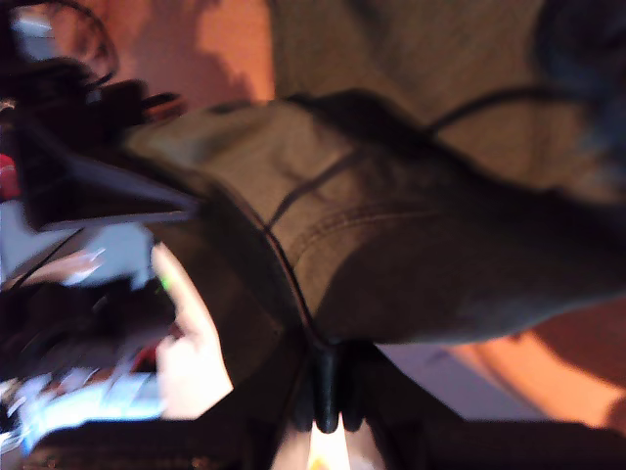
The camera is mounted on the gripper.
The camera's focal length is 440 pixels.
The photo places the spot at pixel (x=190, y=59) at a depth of 36.1cm.
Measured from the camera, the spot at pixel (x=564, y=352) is 16.9cm away.
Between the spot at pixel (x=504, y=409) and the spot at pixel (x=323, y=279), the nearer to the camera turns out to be the spot at pixel (x=323, y=279).
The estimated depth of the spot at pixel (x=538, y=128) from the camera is 14.9cm.
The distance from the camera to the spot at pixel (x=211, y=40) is 32.7cm.
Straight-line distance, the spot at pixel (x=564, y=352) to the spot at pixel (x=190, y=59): 33.2cm.
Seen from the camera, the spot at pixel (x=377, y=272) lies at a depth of 11.9cm.
